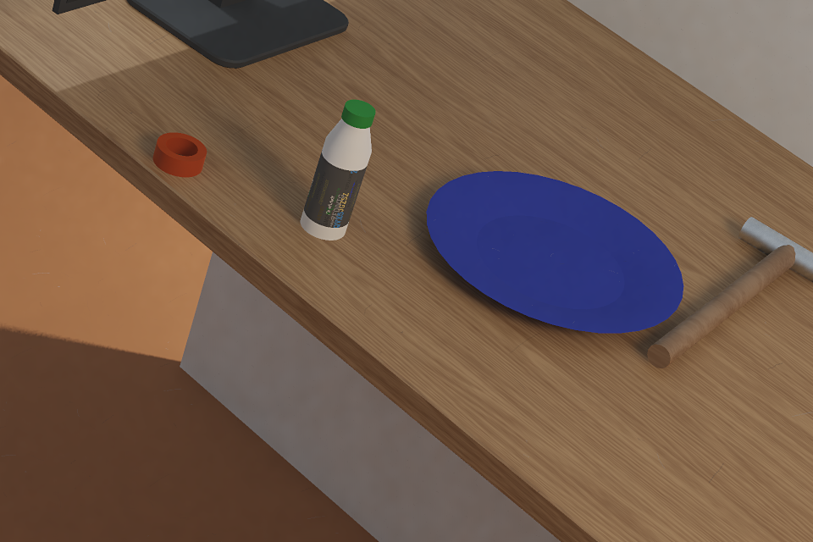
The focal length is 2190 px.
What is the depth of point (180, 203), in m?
2.109
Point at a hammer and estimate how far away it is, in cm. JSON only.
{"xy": [736, 291], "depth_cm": 220.4}
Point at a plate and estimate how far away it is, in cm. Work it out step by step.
Location: (555, 251)
Edges: (427, 206), (682, 297)
Span in the image = sqrt((682 - 427)^2 + (297 - 206)^2) = 271 px
Physical span ≈ 26.8 cm
Depth = focal length * physical span / span in the image = 2190 * 26.8 / 271 = 216.6 cm
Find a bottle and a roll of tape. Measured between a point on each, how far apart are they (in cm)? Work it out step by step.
Bottle: at (340, 173), depth ≈ 207.3 cm
Roll of tape: at (176, 162), depth ≈ 212.3 cm
Difference in the image plane ≈ 16.0 cm
Depth difference = 212.3 - 207.3 = 5.0 cm
Total distance = sqrt(difference in the image plane^2 + depth difference^2) = sqrt(16.0^2 + 5.0^2) = 16.8 cm
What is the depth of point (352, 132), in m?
2.057
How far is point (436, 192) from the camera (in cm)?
220.7
